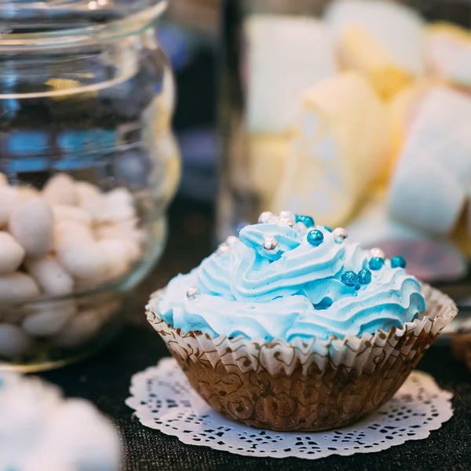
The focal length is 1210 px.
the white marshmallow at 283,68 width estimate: 4 centimetres
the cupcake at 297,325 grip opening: 8 centimetres
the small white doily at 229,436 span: 9 centimetres
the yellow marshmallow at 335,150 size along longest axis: 5 centimetres
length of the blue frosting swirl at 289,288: 7 centimetres
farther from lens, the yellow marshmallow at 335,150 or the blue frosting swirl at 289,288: The yellow marshmallow
